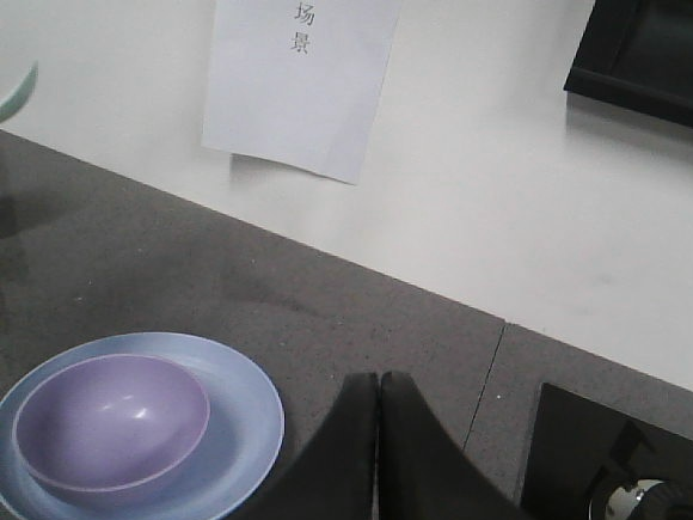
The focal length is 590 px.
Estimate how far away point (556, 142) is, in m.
0.633
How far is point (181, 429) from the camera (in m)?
0.477
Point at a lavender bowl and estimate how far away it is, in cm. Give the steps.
Pixel: (108, 429)
Edges: (59, 497), (156, 358)
Size in the image = √((156 − 59)² + (497 − 358)²) = 169 px
Real size ≈ 13.0 cm
Depth = focal length × real size ÷ size in the image = 590 × 13.0 ÷ 169 = 45.4 cm
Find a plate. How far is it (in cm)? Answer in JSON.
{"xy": [234, 454], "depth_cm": 48.8}
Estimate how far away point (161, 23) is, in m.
0.745
